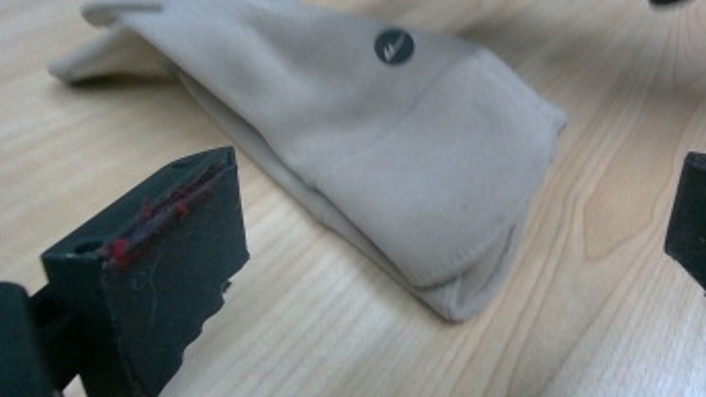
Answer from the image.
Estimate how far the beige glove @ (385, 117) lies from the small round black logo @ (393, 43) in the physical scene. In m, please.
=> 0.028m
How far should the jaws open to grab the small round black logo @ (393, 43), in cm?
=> 1.5cm
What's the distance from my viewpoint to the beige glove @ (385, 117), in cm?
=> 16.8cm
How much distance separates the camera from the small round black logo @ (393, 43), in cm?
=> 16.9cm
